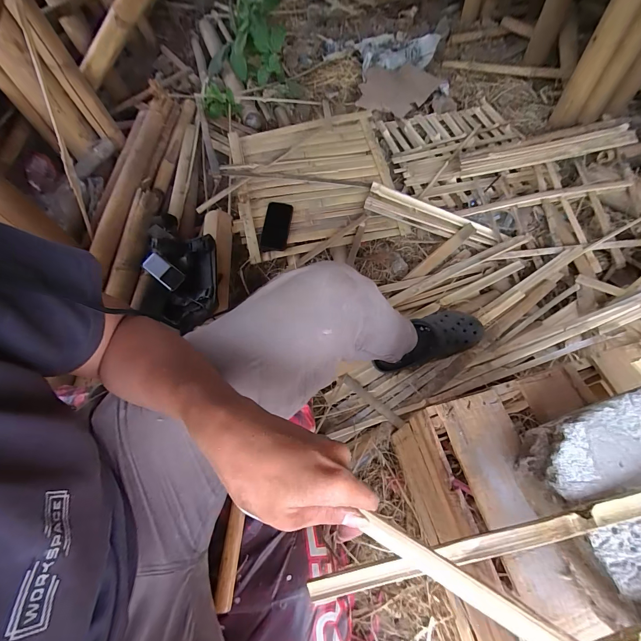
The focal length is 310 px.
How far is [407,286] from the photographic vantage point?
34.98 inches

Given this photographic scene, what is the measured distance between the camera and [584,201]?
3.306 feet

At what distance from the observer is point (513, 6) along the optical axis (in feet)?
5.040

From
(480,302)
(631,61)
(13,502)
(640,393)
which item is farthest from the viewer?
(631,61)

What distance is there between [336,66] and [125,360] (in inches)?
64.60

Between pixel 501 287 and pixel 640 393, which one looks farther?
pixel 501 287

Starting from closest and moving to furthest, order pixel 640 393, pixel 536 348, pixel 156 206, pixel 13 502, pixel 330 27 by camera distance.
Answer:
pixel 13 502 → pixel 640 393 → pixel 536 348 → pixel 156 206 → pixel 330 27

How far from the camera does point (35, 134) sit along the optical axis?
99.9 cm

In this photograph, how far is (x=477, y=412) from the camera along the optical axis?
434mm

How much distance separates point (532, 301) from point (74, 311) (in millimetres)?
949

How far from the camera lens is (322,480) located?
0.692 feet

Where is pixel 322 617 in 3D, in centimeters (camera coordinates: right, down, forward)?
(0.2, 40.8, 42.8)

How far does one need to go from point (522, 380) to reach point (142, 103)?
154.9 cm

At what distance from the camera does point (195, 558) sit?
1.193ft

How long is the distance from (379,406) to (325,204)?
635 mm

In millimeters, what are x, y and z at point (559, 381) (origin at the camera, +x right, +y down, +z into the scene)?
(345, 88, 451)

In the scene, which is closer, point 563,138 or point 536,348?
point 536,348

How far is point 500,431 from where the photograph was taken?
42.3 centimetres

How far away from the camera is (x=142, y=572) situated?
0.327 m

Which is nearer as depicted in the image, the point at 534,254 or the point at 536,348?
the point at 536,348

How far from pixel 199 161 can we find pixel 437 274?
92.6cm

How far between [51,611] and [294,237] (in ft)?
2.904

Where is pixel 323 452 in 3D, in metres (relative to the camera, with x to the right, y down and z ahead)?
(0.002, 0.096, 0.227)
